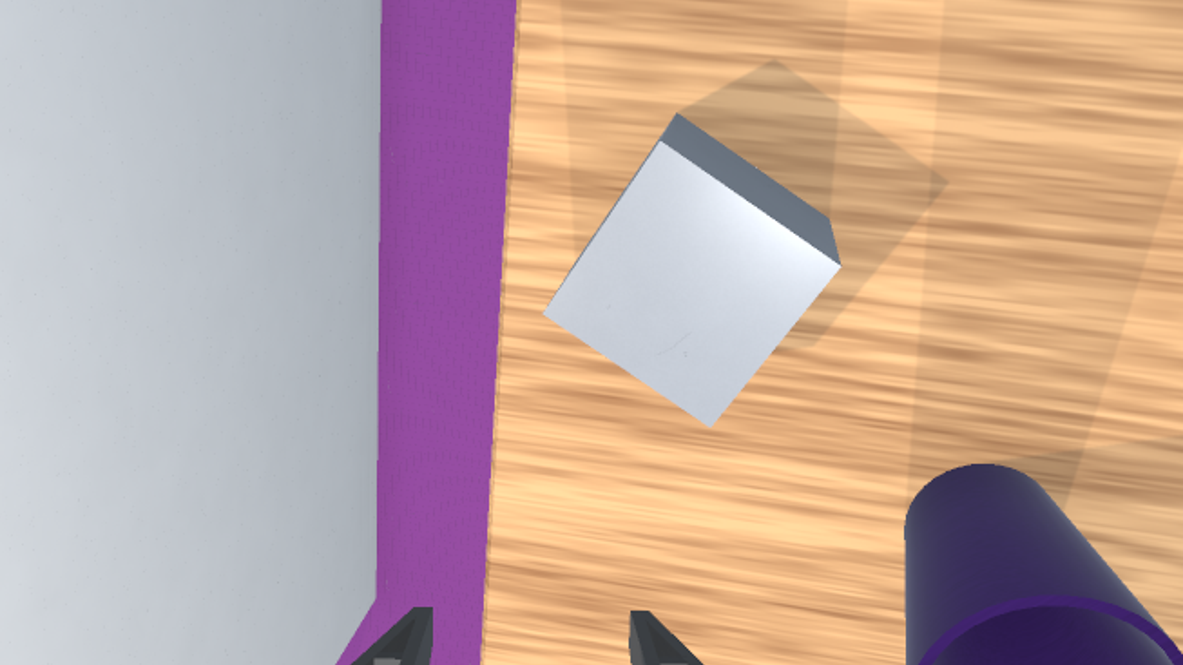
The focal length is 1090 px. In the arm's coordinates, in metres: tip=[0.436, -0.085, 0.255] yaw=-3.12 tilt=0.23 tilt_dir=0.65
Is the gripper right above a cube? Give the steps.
Cube: at (696, 272)
Going straight down, the gripper lands at: (650, 286)
Error right in the image ≈ 0.012 m
Error up in the image ≈ 0.005 m
Image right, in the arm's axes = (cos(yaw), sin(yaw)) = (cos(-3.12), sin(-3.12)) = (-1.000, -0.022)
Image up, in the arm's axes = (-sin(yaw), cos(yaw)) = (0.022, -1.000)
Move = error right · image right + error up · image up = 0.012 · (-1.000, -0.022) + 0.005 · (0.022, -1.000) = (-0.012, -0.005) m
Target = tip + move = (0.436, -0.085) + (-0.012, -0.005) = (0.424, -0.090) m
Distance to move = √((-0.012)² + (-0.005)²) = 0.013 m
Lined up (within 0.02 m)? 0.013 < 0.02, so yes
